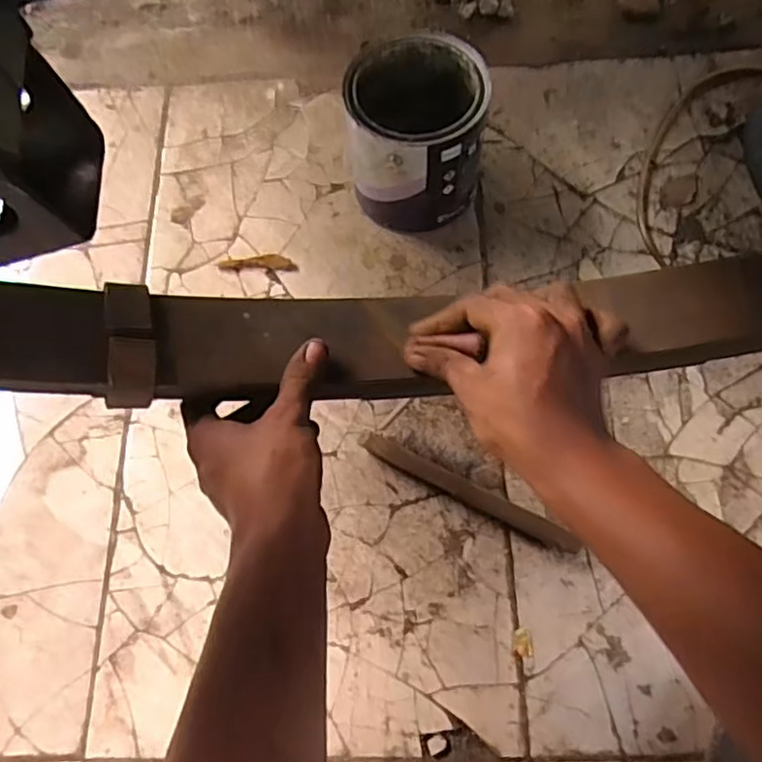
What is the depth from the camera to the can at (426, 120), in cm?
72.6
